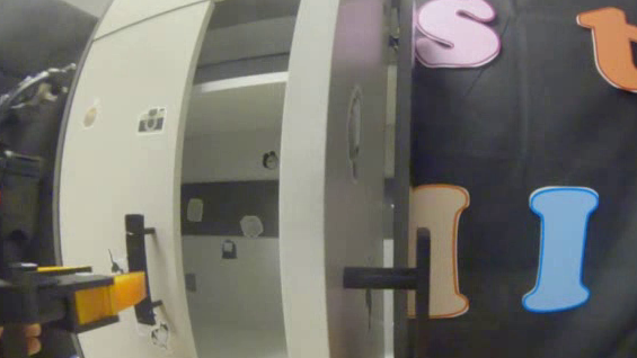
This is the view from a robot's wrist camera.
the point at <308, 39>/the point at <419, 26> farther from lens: the point at <419, 26>
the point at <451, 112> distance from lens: 54.4 centimeters
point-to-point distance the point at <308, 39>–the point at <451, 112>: 48.4 centimeters
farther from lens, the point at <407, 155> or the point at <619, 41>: the point at <619, 41>
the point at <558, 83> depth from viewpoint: 49.8 centimeters
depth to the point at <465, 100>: 54.1 centimeters
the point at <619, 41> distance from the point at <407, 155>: 56.9 centimeters
